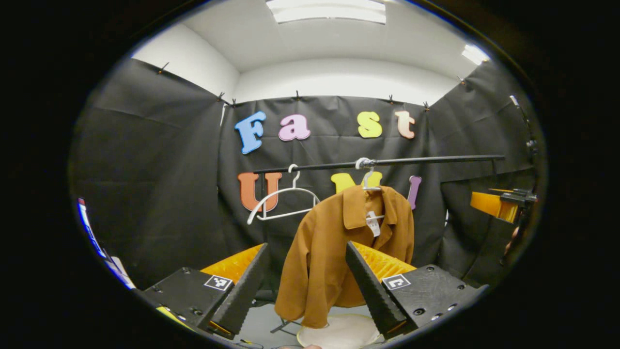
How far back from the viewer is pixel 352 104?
973 millimetres

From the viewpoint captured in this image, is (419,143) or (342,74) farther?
(342,74)

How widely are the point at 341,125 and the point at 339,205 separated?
79.2cm

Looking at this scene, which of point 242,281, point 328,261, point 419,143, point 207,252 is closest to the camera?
point 242,281

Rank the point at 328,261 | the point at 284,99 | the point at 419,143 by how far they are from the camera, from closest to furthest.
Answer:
the point at 328,261 < the point at 419,143 < the point at 284,99

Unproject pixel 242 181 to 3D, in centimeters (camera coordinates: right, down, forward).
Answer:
(-45.0, 4.0, 96.5)

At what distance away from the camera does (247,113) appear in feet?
3.469

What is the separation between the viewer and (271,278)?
2.770 ft

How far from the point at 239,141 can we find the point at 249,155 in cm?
17.6

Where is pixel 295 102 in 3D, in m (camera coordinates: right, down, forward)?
(-0.108, -0.652, 1.058)

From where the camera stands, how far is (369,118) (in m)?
0.931

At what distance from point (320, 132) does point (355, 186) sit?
71.9cm

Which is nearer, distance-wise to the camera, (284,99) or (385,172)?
(385,172)

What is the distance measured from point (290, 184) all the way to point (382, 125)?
767mm

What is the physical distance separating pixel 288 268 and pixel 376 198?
316 millimetres

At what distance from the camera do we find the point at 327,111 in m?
1.007

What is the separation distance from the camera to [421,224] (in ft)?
2.628

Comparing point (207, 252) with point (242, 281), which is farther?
point (207, 252)

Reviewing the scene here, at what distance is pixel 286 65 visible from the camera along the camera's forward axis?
1.763 metres

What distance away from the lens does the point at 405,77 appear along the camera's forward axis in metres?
1.432

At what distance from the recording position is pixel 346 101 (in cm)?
98.5

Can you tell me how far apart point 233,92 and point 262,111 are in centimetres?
139.4

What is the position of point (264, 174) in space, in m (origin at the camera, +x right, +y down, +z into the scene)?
(-0.180, -0.007, 0.587)
